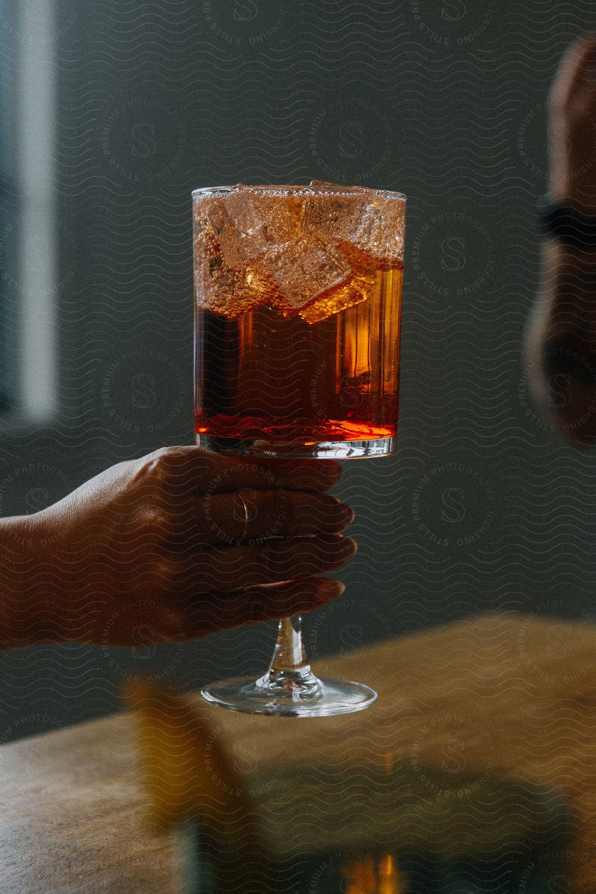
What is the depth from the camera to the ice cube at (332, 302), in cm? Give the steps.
Edge pixels: (303, 319), (374, 279)
Real size across the line of sight ≈ 2.9 cm
Size in pixels = √((374 − 303)² + (319 − 279)²) = 81 px
Focal length ≈ 2310 px
Distance = focal length × real size ÷ size in pixels = 2310 × 2.9 ÷ 81 = 82.7 cm
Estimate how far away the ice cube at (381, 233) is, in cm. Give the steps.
Edge pixels: (376, 189), (376, 267)
Real size across the line of sight ≈ 2.8 cm
Size in pixels = 267 − 189 = 78 px
Distance = focal length × real size ÷ size in pixels = 2310 × 2.8 ÷ 78 = 82.9 cm
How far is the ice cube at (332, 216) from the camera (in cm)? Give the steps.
Edge pixels: (305, 207), (364, 207)
Real size across the line of sight ≈ 2.1 cm
Size in pixels = 364 − 305 = 59 px
Distance = focal length × real size ÷ size in pixels = 2310 × 2.1 ÷ 59 = 82.2 cm
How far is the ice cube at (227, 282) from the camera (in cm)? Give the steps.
Edge pixels: (217, 242), (217, 314)
Real size across the line of sight ≈ 2.6 cm
Size in pixels = 314 − 242 = 72 px
Distance = focal length × real size ÷ size in pixels = 2310 × 2.6 ÷ 72 = 83.4 cm
